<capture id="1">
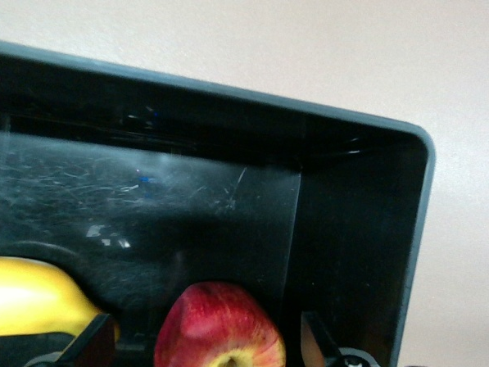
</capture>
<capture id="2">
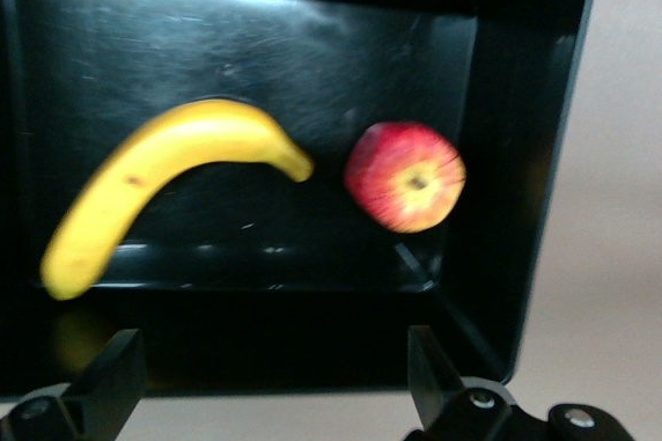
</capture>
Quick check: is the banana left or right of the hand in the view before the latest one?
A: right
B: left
B
